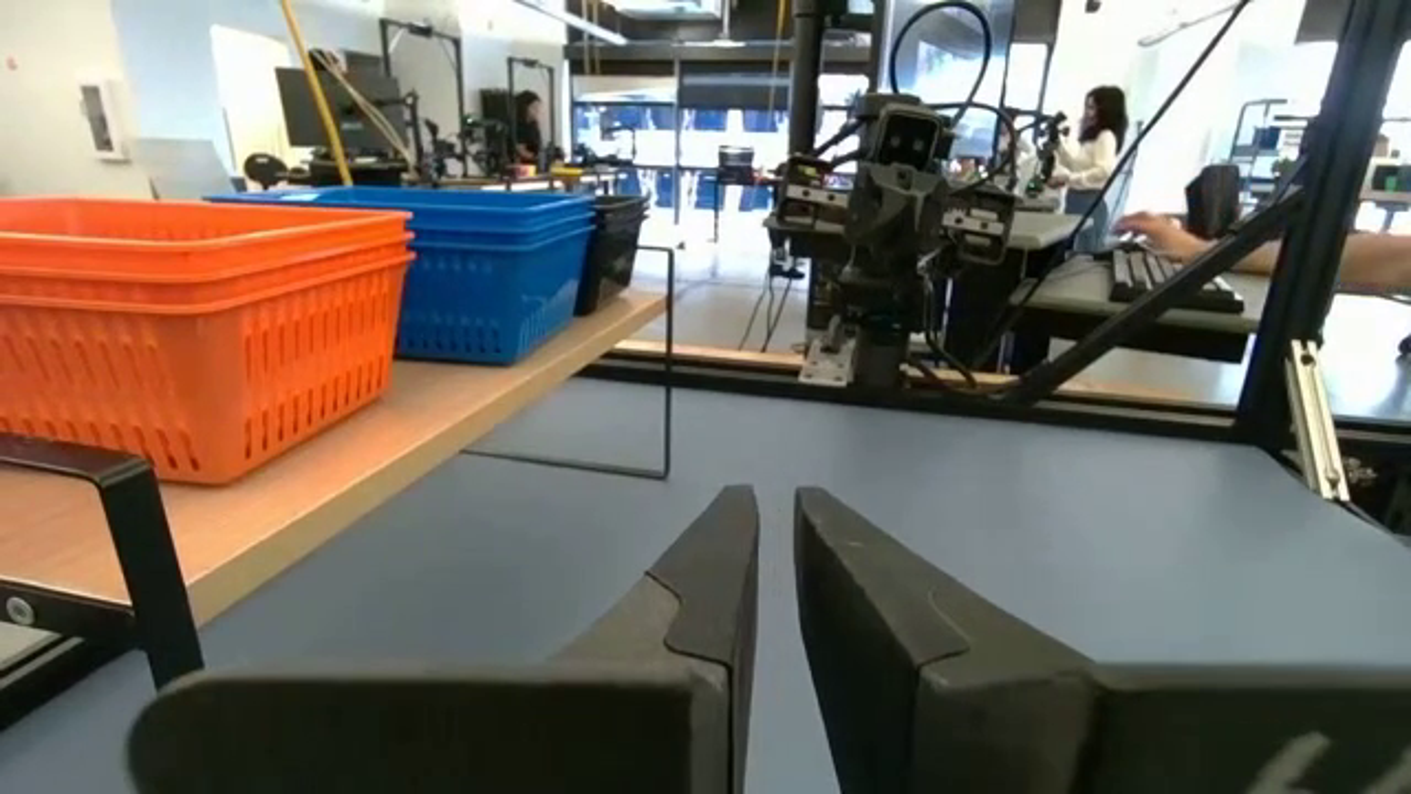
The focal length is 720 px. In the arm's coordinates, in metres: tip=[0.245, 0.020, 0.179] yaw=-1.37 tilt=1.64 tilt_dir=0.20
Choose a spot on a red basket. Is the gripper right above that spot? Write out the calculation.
Red basket: pixel (199, 316)
Where the gripper would land: below the picture
Error right in the picture: about -0.144 m
Error up in the picture: about 0.083 m
Picture right, in the arm's axes = (cos(yaw), sin(yaw)) = (cos(-1.37), sin(-1.37)) = (0.199, -0.980)
Picture up, in the arm's axes = (-sin(yaw), cos(yaw)) = (0.980, 0.199)
Move = error right * picture right + error up * picture up = -0.144 * (0.199, -0.980) + 0.083 * (0.980, 0.199) = (0.053, 0.158) m
New position = tip + move = (0.245, 0.020) + (0.053, 0.158) = (0.298, 0.178) m
Length of the move = sqrt(0.053^2 + 0.158^2) = 0.167 m
Lined up (within 0.02 m)? 0.167 >= 0.02, so no
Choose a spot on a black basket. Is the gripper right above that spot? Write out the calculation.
Black basket: pixel (620, 210)
Where the gripper would land: below the picture
Error right in the picture: about -0.064 m
Error up in the picture: about 0.330 m
Picture right, in the arm's axes = (cos(yaw), sin(yaw)) = (cos(-1.37), sin(-1.37)) = (0.199, -0.980)
Picture up, in the arm's axes = (-sin(yaw), cos(yaw)) = (0.980, 0.199)
Move = error right * picture right + error up * picture up = -0.064 * (0.199, -0.980) + 0.330 * (0.980, 0.199) = (0.311, 0.128) m
New position = tip + move = (0.245, 0.020) + (0.311, 0.128) = (0.556, 0.148) m
Length of the move = sqrt(0.311^2 + 0.128^2) = 0.336 m
Lined up (within 0.02 m)? 0.336 >= 0.02, so no
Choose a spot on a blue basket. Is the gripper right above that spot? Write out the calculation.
Blue basket: pixel (501, 241)
Where the gripper would land: below the picture
Error right in the picture: about -0.100 m
Error up in the picture: about 0.210 m
Picture right, in the arm's axes = (cos(yaw), sin(yaw)) = (cos(-1.37), sin(-1.37)) = (0.199, -0.980)
Picture up, in the arm's axes = (-sin(yaw), cos(yaw)) = (0.980, 0.199)
Move = error right * picture right + error up * picture up = -0.100 * (0.199, -0.980) + 0.210 * (0.980, 0.199) = (0.186, 0.140) m
New position = tip + move = (0.245, 0.020) + (0.186, 0.140) = (0.431, 0.160) m
Length of the move = sqrt(0.186^2 + 0.140^2) = 0.233 m
Lined up (within 0.02 m)? 0.233 >= 0.02, so no
